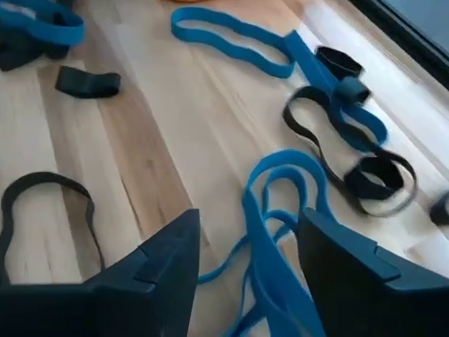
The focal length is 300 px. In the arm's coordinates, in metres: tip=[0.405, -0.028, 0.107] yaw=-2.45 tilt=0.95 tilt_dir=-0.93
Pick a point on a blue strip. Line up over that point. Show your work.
Blue strip: pixel (65, 34)
Spot straight below the gripper: (226, 289)
Error right in the picture ≈ -0.153 m
Error up in the picture ≈ 0.212 m
Picture right, in the arm's axes = (cos(yaw), sin(yaw)) = (cos(-2.45), sin(-2.45)) = (-0.770, -0.638)
Picture up, in the arm's axes = (-sin(yaw), cos(yaw)) = (0.638, -0.770)
Move = error right · picture right + error up · picture up = -0.153 · (-0.770, -0.638) + 0.212 · (0.638, -0.770) = (0.253, -0.066) m
Target = tip + move = (0.405, -0.028) + (0.253, -0.066) = (0.658, -0.094) m
Distance to move = √(0.253² + (-0.066)²) = 0.261 m
Lined up already (within 0.02 m)? 0.261 ≥ 0.02, so no
